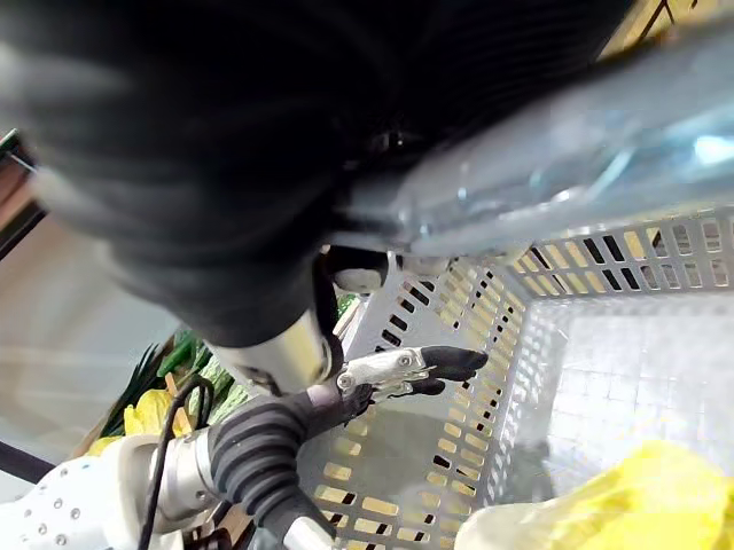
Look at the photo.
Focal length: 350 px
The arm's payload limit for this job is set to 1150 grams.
How much distance lies between the surface at (104, 457) and the surface at (611, 283), point to point? Roughly is fine. Somewhere around 41 centimetres.
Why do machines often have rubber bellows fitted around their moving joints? Bellows keep dust and moisture out of the joint while still letting it move.
Which one is closer to the lens, the surface at (104, 457) or the point at pixel (572, 148), in this image? That would be the point at pixel (572, 148).
The point at pixel (572, 148) and the surface at (504, 425): distance? Roughly is fine. ~35 centimetres
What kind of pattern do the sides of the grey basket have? Rows of small rectangular slots
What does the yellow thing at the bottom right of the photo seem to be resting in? A grey plastic basket
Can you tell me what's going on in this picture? A close-up wrist view shows robotic hand parts with black ribbed sleeves over a grey slotted plastic basket, with something yellow inside it and green and yellow items off to the side.
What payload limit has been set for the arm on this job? The arm's payload limit is set to 1150 grams.
